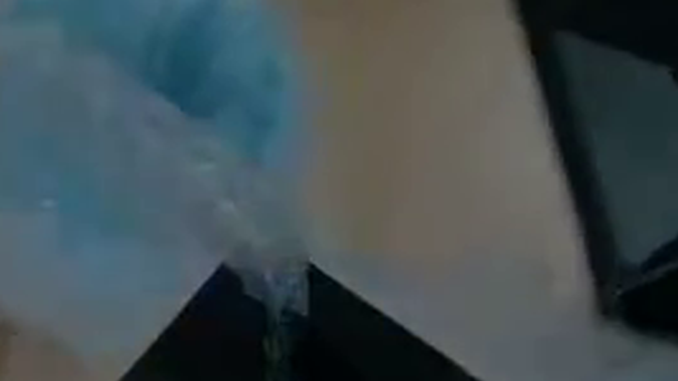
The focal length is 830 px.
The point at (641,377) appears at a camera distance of 36.7 cm.
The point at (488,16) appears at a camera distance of 44.2 cm.
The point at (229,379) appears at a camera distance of 7.1 cm.
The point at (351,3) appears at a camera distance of 40.5 cm.
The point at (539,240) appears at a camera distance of 38.2 cm.
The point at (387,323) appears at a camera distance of 8.7 cm.
